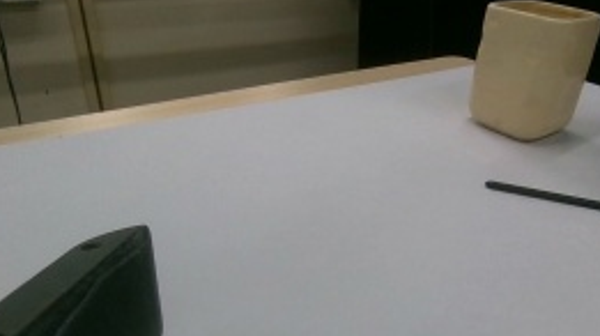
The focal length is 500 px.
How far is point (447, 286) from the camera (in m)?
0.280
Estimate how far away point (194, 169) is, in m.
0.377
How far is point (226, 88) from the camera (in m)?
1.702
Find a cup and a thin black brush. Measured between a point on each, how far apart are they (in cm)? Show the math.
Cup: at (534, 67), depth: about 42.6 cm
Thin black brush: at (585, 201), depth: about 37.0 cm
Difference in the image plane: about 11.6 cm
Depth difference = 42.6 - 37.0 = 5.6 cm
Straight-line distance = sqrt(difference in the image plane^2 + depth difference^2) = sqrt(11.6^2 + 5.6^2) = 12.9 cm
